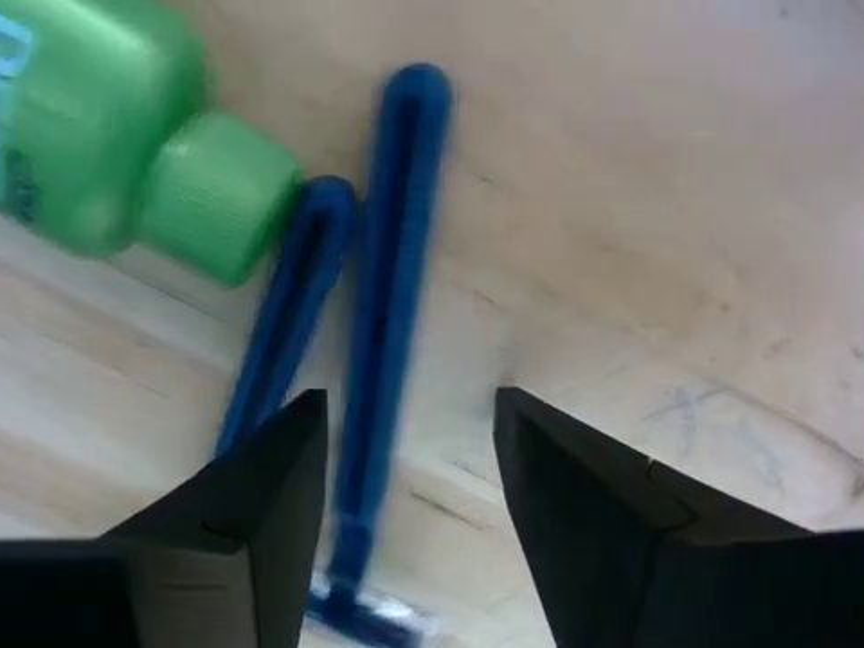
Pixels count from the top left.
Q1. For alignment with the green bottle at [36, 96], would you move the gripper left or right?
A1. Left

